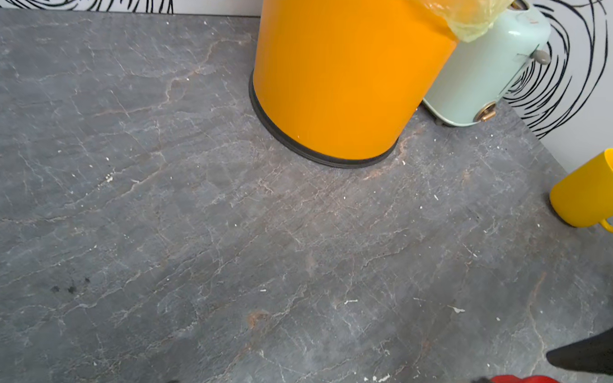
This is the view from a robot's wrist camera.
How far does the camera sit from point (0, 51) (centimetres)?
36.7 centimetres or so.
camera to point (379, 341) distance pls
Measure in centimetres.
Looks like 29.3 centimetres.
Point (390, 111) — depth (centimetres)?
The camera is 34.9 centimetres from point (390, 111).
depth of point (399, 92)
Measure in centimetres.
The camera is 32.8 centimetres from point (399, 92).
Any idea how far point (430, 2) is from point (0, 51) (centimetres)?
It's about 44.8 centimetres.
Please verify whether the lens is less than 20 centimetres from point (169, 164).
no
